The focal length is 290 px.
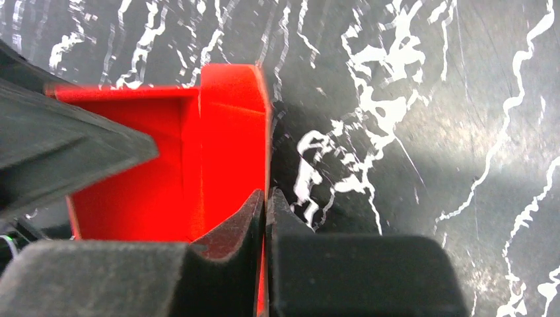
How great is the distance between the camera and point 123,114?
0.18 metres

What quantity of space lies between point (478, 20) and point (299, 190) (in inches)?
5.67

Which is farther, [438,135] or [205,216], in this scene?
[205,216]

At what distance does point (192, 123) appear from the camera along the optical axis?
19.5 cm

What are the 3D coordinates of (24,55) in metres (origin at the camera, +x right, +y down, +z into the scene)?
(-0.313, -0.129, 0.347)

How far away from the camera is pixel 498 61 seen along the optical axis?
15.2cm

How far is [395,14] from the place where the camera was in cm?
17.3

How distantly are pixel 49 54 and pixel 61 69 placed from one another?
0.03m

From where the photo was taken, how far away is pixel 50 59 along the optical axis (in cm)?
32.5

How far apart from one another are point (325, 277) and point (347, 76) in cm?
17.3

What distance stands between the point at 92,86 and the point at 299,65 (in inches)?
9.04

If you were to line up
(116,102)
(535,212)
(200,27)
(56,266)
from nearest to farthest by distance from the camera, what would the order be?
(56,266) → (535,212) → (116,102) → (200,27)

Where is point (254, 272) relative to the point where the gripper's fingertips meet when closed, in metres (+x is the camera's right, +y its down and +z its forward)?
(0.000, 0.018, -0.059)

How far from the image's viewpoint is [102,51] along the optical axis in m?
0.29

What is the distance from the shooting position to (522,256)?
0.15 metres

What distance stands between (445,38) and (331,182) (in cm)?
10.8

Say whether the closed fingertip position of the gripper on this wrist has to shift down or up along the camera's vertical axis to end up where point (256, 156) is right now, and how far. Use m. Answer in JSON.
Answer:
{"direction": "up", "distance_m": 0.020}

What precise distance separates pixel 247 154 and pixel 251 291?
8.8 cm

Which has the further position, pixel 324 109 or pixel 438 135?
pixel 324 109

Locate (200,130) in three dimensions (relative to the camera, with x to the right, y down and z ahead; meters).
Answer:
(-0.054, -0.021, 0.192)

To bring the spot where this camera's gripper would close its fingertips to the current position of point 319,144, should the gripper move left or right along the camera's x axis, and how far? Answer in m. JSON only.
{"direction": "right", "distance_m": 0.034}

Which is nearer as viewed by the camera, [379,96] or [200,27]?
[379,96]

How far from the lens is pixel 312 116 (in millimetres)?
196

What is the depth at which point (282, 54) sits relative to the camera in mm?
205

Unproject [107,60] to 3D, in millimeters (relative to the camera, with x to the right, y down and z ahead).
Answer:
(-173, -101, 284)

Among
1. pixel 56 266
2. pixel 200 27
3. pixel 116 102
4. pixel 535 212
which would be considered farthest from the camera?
pixel 200 27

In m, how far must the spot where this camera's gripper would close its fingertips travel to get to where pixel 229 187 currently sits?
0.04
